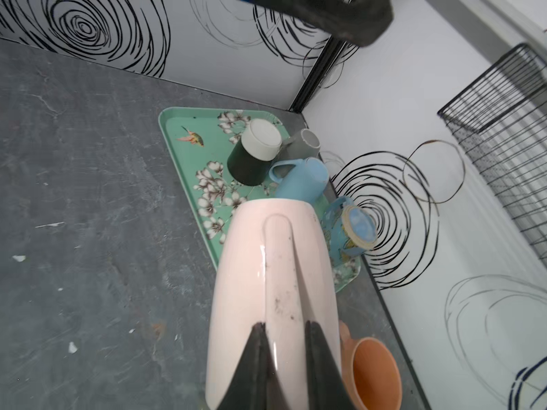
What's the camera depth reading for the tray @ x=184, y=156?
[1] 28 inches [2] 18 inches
[2]

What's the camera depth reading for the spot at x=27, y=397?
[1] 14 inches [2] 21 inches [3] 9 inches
[3]

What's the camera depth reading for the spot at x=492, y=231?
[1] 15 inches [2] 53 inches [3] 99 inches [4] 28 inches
[1]

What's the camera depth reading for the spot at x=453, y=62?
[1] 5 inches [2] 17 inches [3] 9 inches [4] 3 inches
[2]

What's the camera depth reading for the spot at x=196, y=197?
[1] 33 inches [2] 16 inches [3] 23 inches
[2]

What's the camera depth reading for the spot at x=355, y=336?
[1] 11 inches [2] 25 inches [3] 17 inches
[3]

